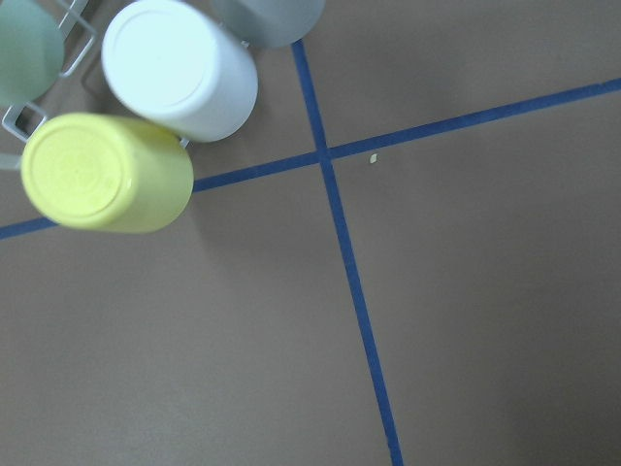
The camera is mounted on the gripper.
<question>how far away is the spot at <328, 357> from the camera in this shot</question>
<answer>Around 0.389 meters</answer>
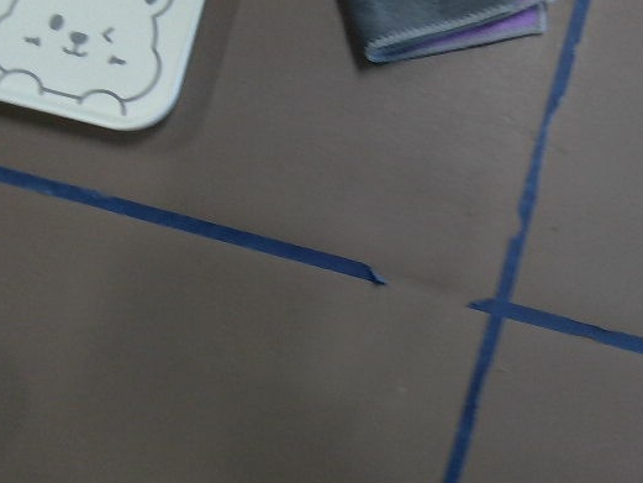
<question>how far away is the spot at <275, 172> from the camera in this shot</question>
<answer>Around 0.367 meters</answer>
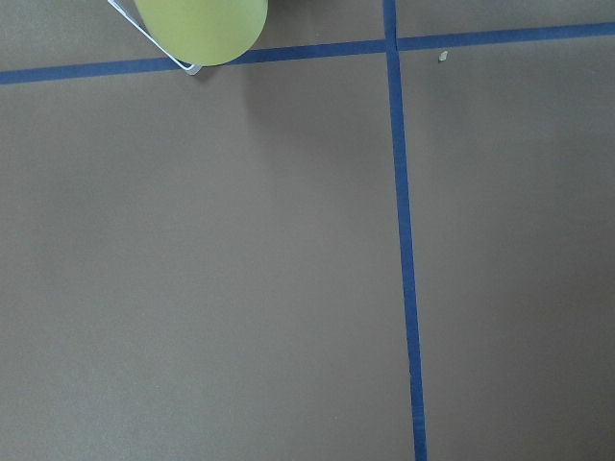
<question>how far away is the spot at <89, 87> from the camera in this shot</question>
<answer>Around 0.348 meters</answer>
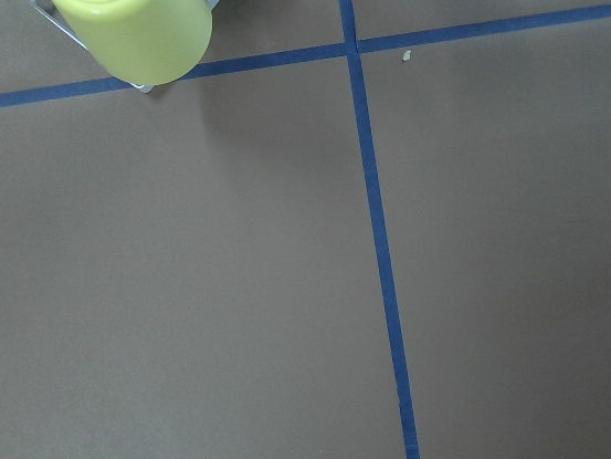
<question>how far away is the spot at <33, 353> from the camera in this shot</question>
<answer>Around 0.388 meters</answer>
